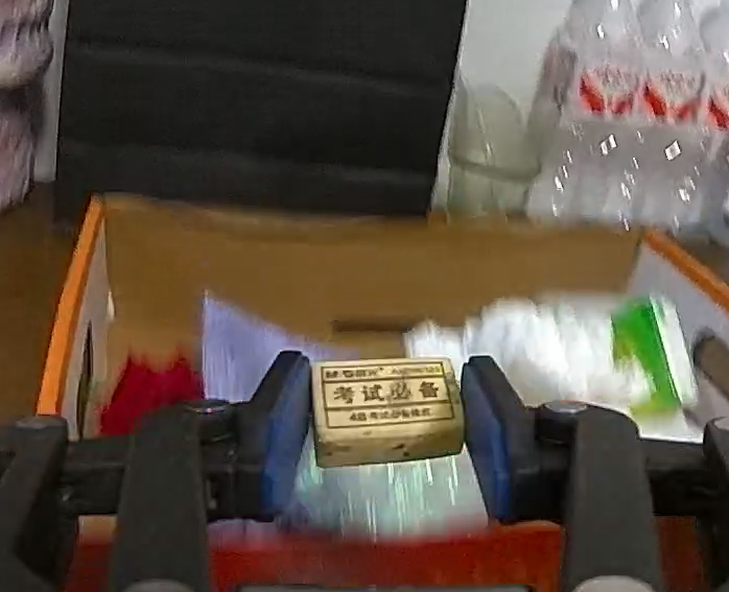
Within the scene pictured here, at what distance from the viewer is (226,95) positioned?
48.6 cm

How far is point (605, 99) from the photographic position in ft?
1.93

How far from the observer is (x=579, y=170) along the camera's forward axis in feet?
2.06

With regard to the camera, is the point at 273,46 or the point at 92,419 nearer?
the point at 92,419

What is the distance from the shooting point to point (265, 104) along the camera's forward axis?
1.617 feet

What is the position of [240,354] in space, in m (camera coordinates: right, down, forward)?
(-0.053, 0.026, 0.336)

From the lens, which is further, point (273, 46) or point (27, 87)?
point (27, 87)

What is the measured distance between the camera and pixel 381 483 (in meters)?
0.24

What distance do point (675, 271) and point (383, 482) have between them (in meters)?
0.28

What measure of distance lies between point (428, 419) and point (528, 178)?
0.50 m

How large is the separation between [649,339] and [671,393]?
0.081 feet

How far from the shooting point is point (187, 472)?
0.09 metres

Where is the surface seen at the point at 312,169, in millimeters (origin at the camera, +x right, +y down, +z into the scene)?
(-35, -84, 517)

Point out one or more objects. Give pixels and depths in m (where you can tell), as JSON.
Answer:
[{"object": "cardboard box", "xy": [373, 249], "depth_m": 0.433}, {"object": "eraser", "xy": [386, 412]}]

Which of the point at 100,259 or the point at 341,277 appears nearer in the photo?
the point at 100,259

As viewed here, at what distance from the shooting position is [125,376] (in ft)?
0.99

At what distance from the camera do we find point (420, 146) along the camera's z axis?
0.52 meters

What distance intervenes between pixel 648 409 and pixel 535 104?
390 mm
